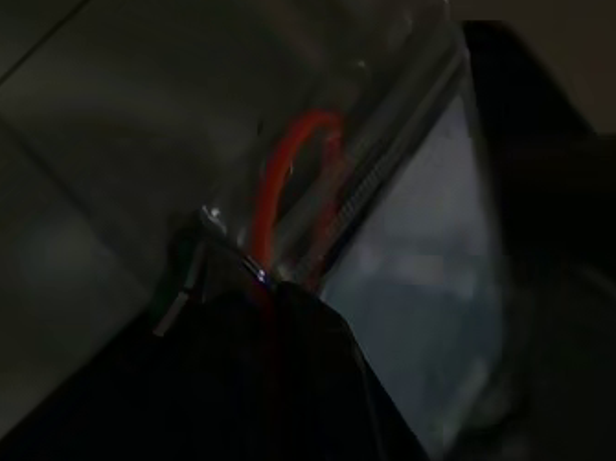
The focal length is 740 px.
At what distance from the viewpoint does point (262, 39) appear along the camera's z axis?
62.0 cm

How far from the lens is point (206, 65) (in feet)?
2.026

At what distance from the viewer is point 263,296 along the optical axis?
0.098 metres

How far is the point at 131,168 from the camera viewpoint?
2.048 feet

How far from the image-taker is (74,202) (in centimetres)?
62.4

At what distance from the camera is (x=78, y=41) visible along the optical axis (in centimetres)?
59.8

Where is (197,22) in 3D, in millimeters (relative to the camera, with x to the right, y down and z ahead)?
(-92, -173, 610)

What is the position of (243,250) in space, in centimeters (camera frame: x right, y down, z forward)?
(-0.9, 0.3, 10.8)

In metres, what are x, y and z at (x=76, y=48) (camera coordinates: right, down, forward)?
(-0.193, -0.153, 0.599)

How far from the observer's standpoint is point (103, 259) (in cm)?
63.9

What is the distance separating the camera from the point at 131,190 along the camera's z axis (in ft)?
2.062

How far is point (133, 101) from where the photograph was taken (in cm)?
61.5

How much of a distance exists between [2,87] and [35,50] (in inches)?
1.66
